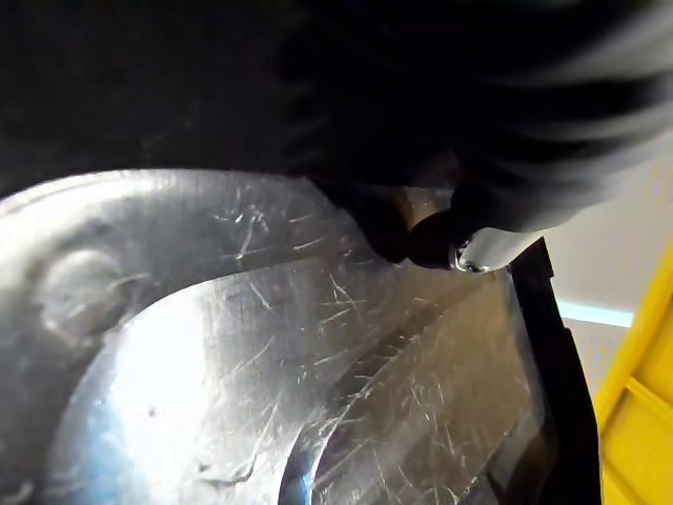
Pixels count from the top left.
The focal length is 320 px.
**How much distance separates the camera from pixel (554, 466)? Round it. Tell me briefly.**
0.17 m.

**What is the distance between the camera and pixel (88, 162)? Round it. Answer in a sentence.**
It's roughly 0.06 m from the lens.

**What's the z-distance of pixel (196, 109) from the camera? Round it. Tell me briefly.**
About 0.07 m.

**Let me know whether pixel (471, 411) is farther from the camera than 0.2 m.**
No

**Camera-to-pixel (229, 341) range? Round it. Tell me briefly.**
Maybe 0.08 m.

**Give the depth of pixel (279, 218) relative to the camera. Round it. Tell me briefly.**
Around 0.09 m.

**depth from camera for pixel (218, 342)
Round it. Tell me briefly.**
0.07 m or so.

